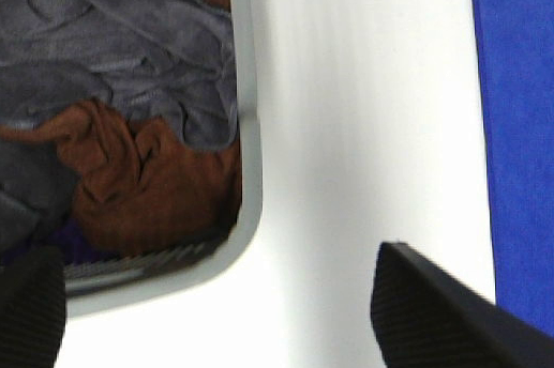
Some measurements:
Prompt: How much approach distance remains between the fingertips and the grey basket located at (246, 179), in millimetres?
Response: Roughly 125mm.

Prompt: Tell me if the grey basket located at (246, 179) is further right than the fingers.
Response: Yes.

